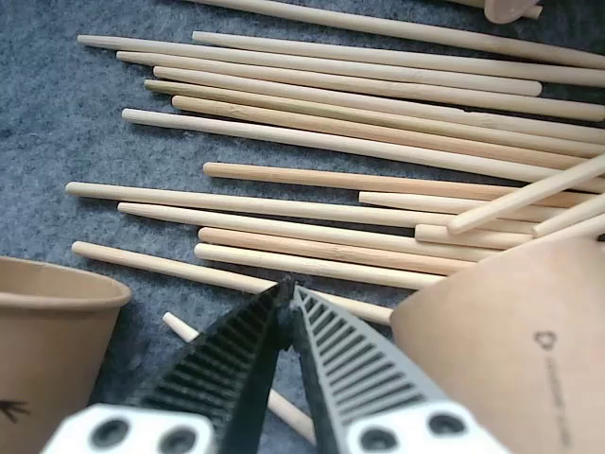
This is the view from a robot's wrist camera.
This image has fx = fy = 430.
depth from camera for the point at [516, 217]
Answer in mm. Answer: about 142 mm
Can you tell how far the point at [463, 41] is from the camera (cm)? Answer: about 15.8 cm
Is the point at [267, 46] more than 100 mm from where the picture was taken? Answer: yes
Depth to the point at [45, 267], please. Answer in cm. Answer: about 16.7 cm
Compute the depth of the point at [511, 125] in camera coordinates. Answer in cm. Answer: about 14.8 cm
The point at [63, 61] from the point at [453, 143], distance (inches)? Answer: about 6.9 in
